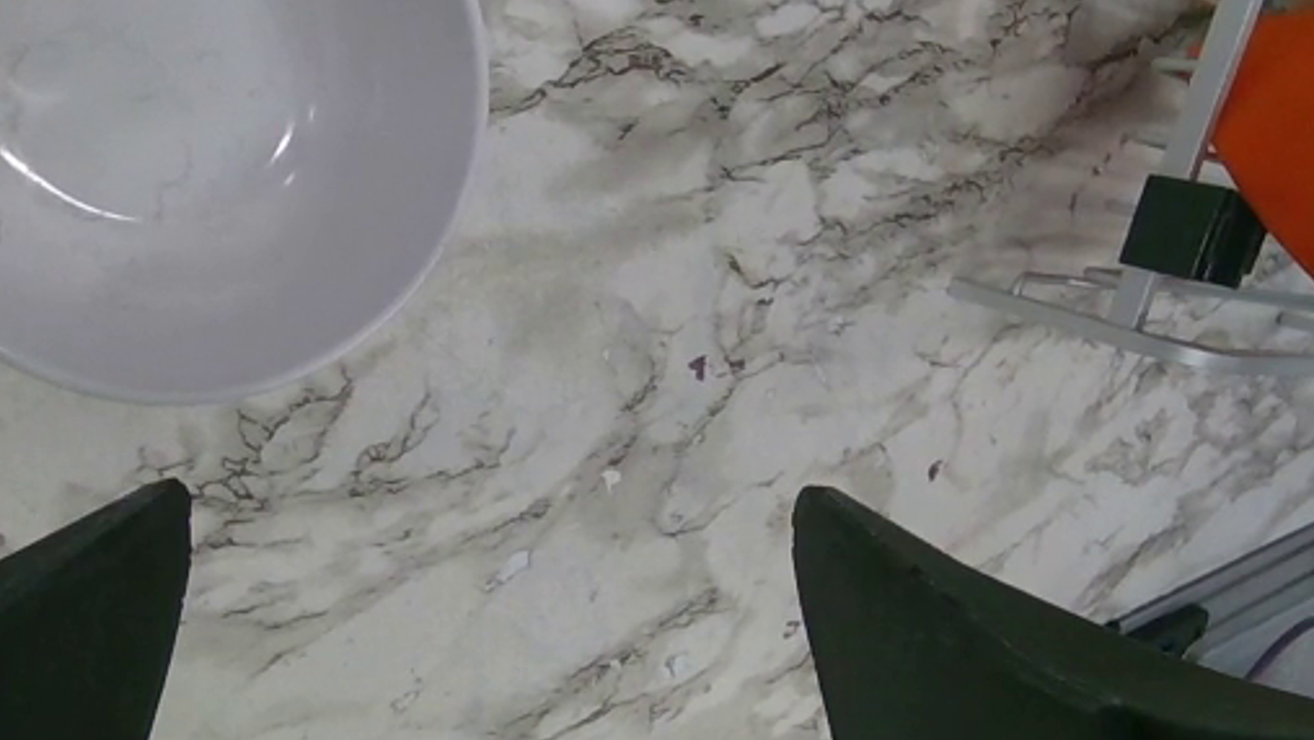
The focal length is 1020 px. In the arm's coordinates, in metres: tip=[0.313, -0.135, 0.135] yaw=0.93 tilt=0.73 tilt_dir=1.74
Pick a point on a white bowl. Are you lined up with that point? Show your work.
White bowl: at (146, 50)
Where the gripper would land if lowered vertically: (328, 375)
Gap right in the picture ~ -0.016 m
Gap up in the picture ~ 0.060 m
Picture right, in the arm's axes = (cos(yaw), sin(yaw)) = (cos(0.93), sin(0.93)) = (0.598, 0.802)
Picture up, in the arm's axes = (-sin(yaw), cos(yaw)) = (-0.802, 0.598)
Move = gap right * picture right + gap up * picture up = -0.016 * (0.598, 0.802) + 0.060 * (-0.802, 0.598) = (-0.058, 0.023) m
Goal = tip + move = (0.313, -0.135) + (-0.058, 0.023) = (0.255, -0.112) m
Distance to move = sqrt((-0.058)**2 + 0.023**2) = 0.062 m
Lined up (within 0.02 m)? 0.062 >= 0.02, so no
